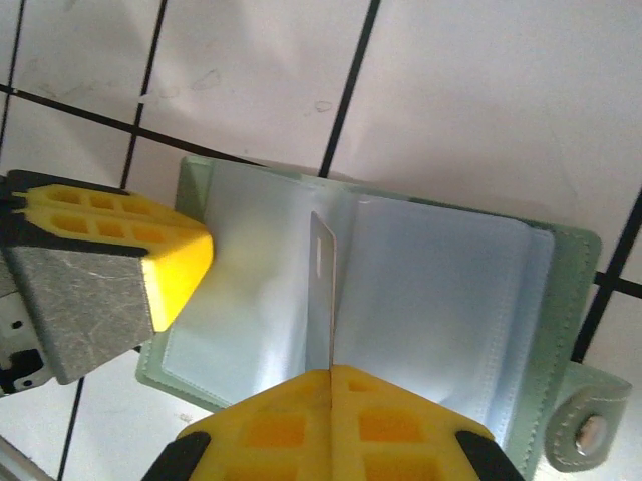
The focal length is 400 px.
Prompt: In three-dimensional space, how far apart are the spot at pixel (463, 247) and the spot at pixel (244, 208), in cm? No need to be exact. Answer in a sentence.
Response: The straight-line distance between the spot at pixel (463, 247) and the spot at pixel (244, 208) is 8 cm.

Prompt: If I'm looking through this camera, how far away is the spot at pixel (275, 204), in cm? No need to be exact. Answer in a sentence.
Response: The spot at pixel (275, 204) appears at a camera distance of 15 cm.

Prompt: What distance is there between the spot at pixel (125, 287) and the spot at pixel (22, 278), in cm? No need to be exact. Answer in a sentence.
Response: Taking depth into account, the spot at pixel (125, 287) and the spot at pixel (22, 278) are 3 cm apart.

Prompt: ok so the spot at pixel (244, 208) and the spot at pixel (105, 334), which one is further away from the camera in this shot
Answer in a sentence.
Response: Of the spot at pixel (244, 208) and the spot at pixel (105, 334), the more remote from the camera is the spot at pixel (244, 208).

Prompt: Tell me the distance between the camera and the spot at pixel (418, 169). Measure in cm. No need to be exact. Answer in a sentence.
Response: The z-distance from the camera to the spot at pixel (418, 169) is 14 cm.

